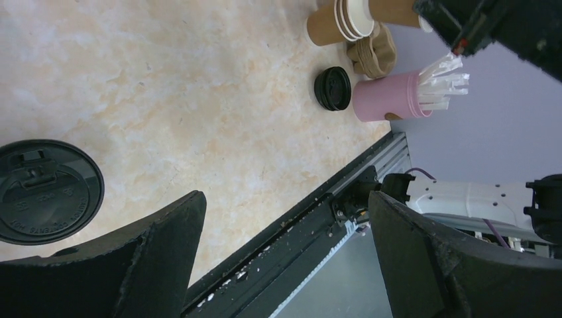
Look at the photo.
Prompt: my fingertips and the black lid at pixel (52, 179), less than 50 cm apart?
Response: Yes

